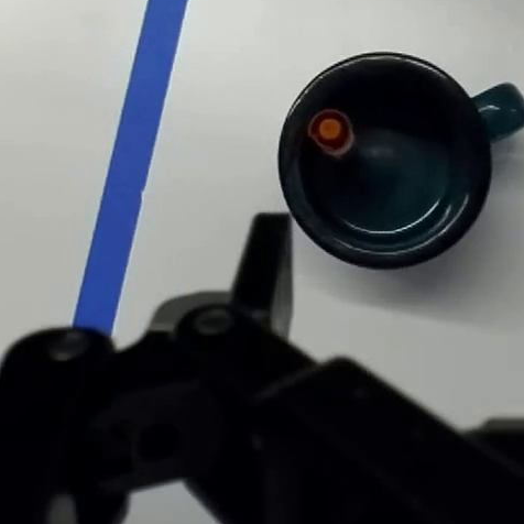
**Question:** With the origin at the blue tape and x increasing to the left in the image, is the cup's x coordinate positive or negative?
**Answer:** Negative.

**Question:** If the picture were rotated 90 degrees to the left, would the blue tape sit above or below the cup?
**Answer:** Below.

